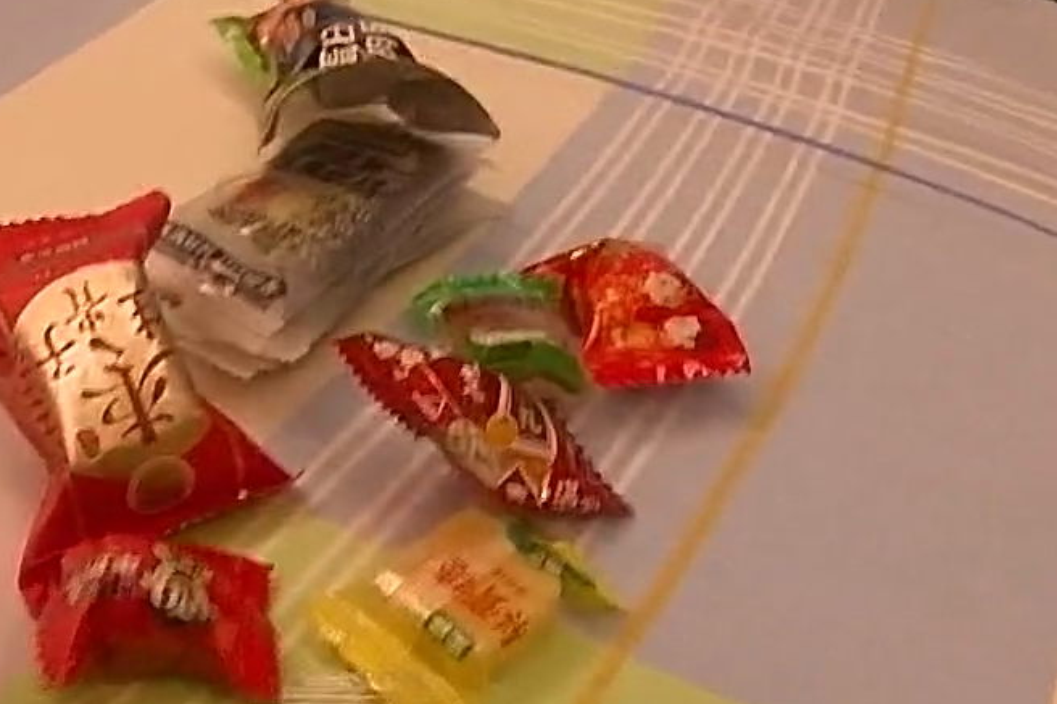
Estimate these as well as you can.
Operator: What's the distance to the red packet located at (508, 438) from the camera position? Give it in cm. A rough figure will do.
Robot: approx. 20 centimeters
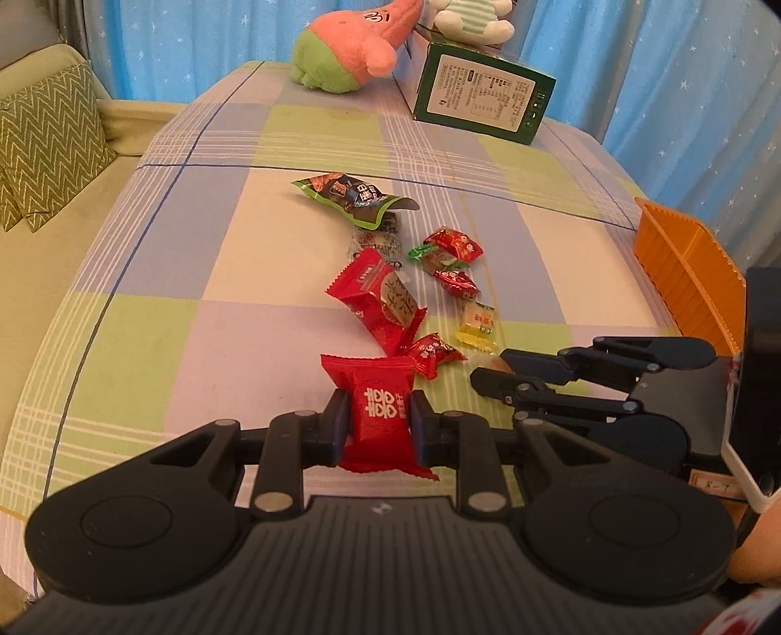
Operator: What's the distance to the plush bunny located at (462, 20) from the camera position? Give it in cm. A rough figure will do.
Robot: approx. 38 centimeters
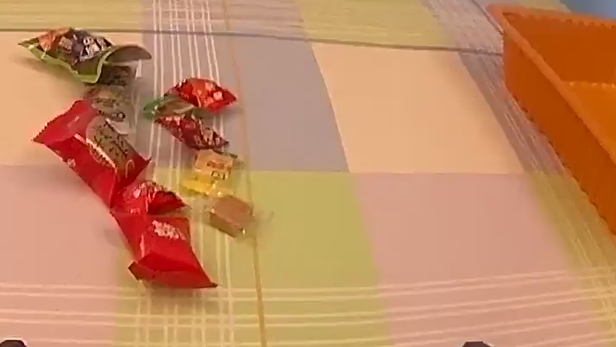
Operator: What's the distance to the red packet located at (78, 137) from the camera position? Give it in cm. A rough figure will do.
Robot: approx. 37 centimeters
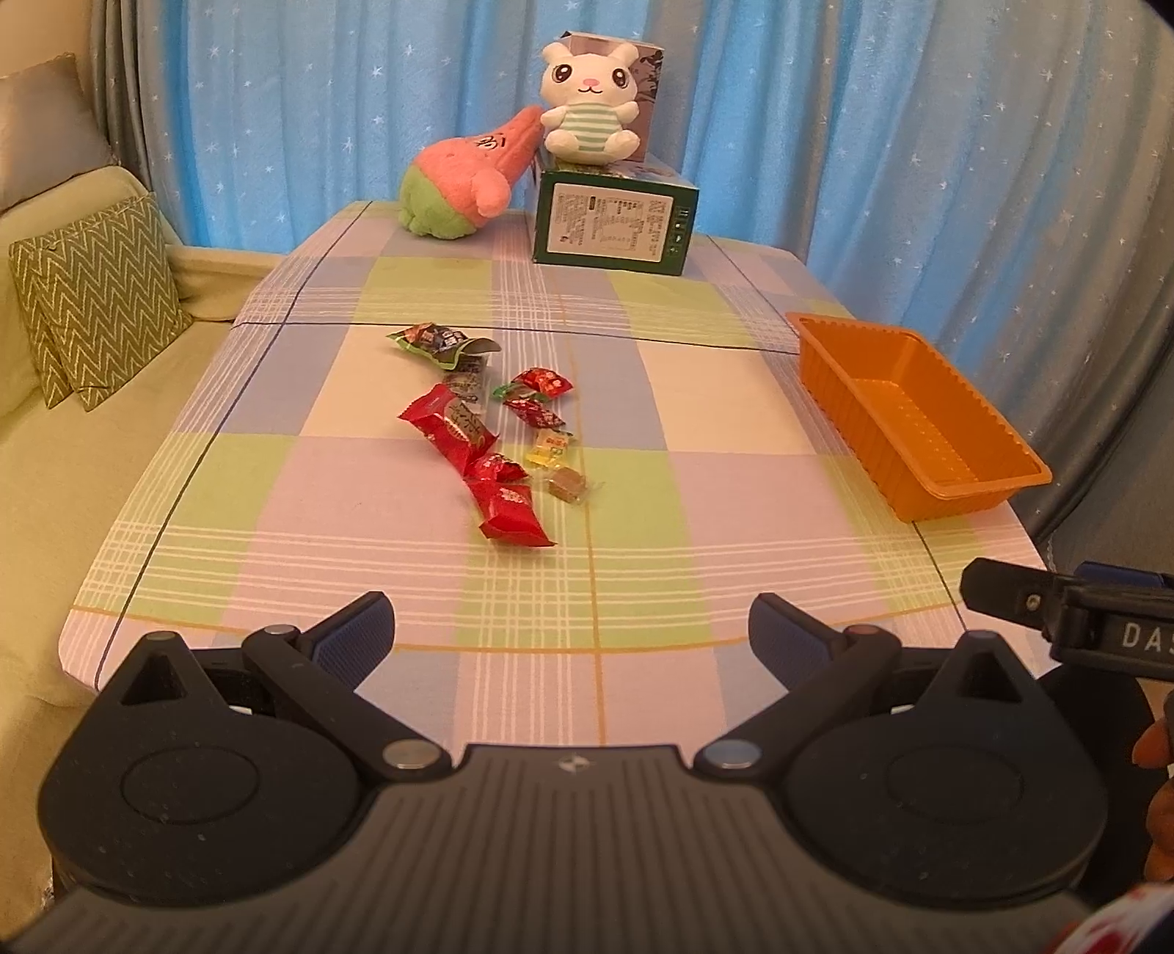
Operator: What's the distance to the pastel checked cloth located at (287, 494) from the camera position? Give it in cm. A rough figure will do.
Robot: approx. 35 centimeters
